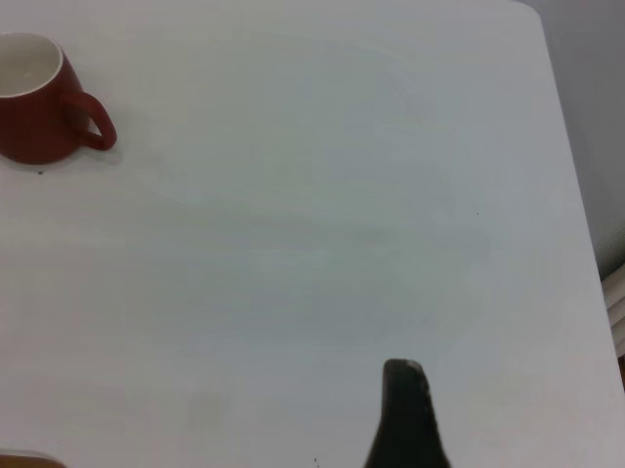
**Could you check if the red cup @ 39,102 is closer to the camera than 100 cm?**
yes

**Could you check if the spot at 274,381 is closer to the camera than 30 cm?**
no

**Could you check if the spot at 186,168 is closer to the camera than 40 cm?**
no

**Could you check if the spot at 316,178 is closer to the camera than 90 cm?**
yes

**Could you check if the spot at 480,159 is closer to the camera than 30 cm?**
no

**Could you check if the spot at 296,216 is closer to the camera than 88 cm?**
yes

